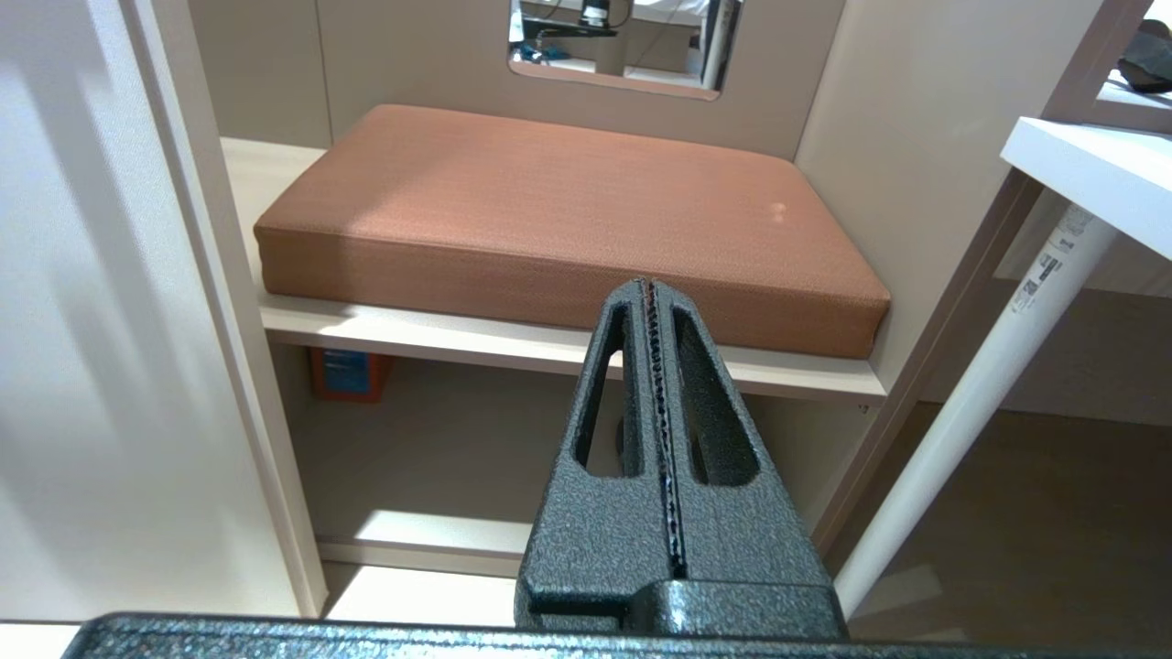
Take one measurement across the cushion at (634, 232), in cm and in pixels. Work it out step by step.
Real size ≈ 67.7 cm
Edge pixels: (283, 193), (865, 259)
Apparent size = √((865 − 283)² + (259 − 193)²) = 586 px
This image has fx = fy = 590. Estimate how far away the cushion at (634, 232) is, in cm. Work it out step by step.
Depth = focal length × real size ÷ apparent size = 590 × 67.7 ÷ 586 = 68.2 cm
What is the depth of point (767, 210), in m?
0.786
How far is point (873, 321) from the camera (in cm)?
66.2
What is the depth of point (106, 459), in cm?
57.3
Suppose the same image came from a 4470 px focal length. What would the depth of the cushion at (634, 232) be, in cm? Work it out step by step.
Depth = focal length × real size ÷ apparent size = 4470 × 67.7 ÷ 586 = 516.4 cm
